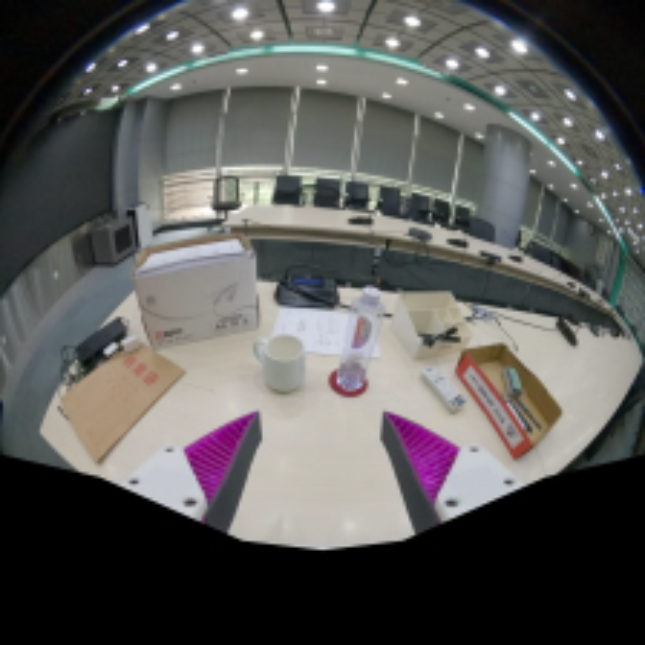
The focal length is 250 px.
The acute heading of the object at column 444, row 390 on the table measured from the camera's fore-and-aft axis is 31 degrees.
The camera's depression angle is 35 degrees.
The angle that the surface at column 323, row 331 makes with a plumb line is 90 degrees.
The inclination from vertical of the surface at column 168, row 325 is 0 degrees.
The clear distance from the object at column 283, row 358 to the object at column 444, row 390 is 0.29 m.
